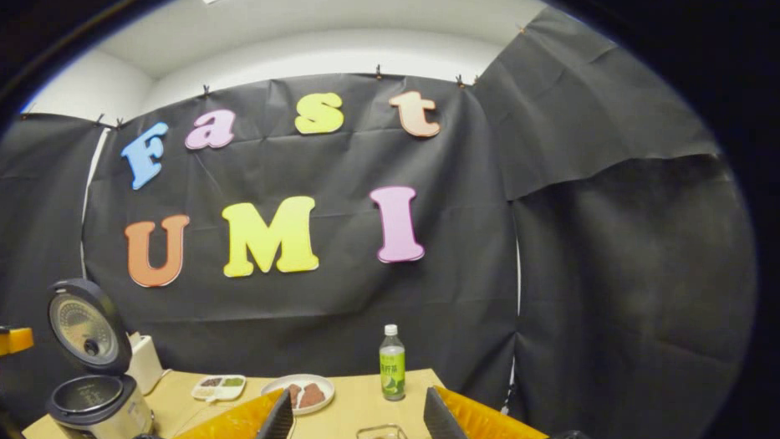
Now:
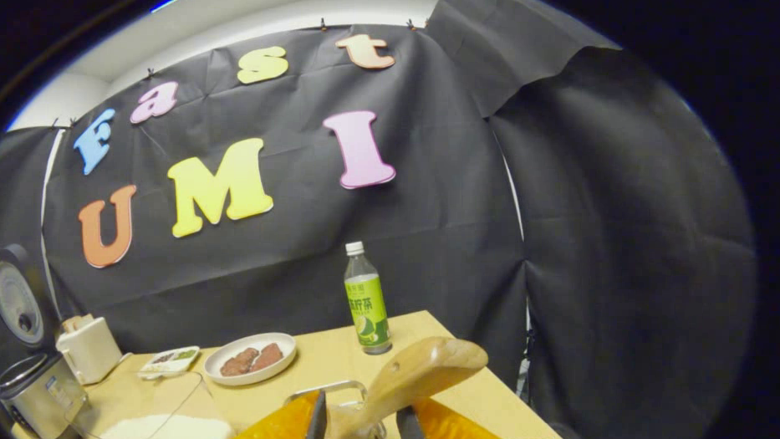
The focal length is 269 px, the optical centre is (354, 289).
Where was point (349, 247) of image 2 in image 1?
[388, 328]
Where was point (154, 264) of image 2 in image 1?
[199, 294]
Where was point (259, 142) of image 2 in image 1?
[311, 202]
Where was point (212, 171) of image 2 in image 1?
[266, 221]
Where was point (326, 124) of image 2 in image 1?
[372, 196]
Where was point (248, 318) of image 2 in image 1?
[283, 355]
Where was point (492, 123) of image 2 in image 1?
[514, 206]
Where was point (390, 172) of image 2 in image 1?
[420, 251]
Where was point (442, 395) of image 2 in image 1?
hidden
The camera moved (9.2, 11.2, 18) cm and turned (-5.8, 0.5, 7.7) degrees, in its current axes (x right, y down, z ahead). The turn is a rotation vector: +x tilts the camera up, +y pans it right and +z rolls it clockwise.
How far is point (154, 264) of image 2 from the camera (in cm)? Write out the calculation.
Match in image 1: (199, 294)
Lens distortion: too large to triangulate
Depth by eye: about 71.0 cm
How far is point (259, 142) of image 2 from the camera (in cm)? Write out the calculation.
Match in image 1: (311, 202)
Lens distortion: too large to triangulate
Depth by eye: about 71.9 cm
